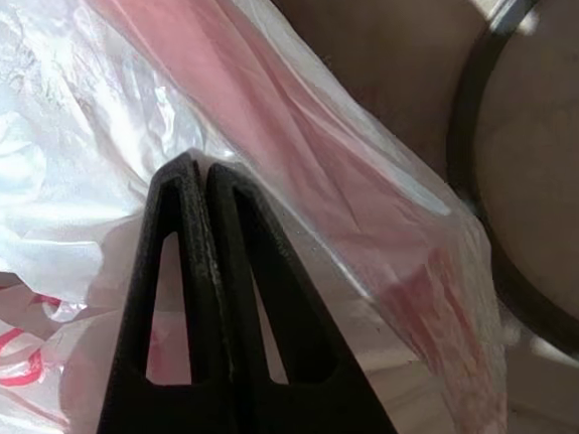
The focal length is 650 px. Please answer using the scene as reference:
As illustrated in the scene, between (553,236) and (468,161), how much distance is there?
0.058m

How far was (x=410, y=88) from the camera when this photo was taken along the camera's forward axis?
0.367 meters

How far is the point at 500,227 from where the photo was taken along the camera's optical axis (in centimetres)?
38.1

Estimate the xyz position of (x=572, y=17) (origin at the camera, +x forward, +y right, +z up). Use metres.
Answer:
(0.335, 0.129, 0.094)

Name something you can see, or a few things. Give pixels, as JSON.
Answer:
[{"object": "hoop", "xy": [527, 318]}]

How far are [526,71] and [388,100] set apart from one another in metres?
0.067

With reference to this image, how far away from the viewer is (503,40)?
0.346 m

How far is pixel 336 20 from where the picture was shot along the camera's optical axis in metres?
0.364

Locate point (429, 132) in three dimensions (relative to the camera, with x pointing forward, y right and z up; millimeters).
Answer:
(373, 73, 46)

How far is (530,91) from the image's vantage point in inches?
13.85

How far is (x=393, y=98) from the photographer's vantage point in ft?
1.217

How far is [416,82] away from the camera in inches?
14.35

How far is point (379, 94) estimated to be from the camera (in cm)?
37.3

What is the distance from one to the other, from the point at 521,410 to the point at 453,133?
0.563 feet
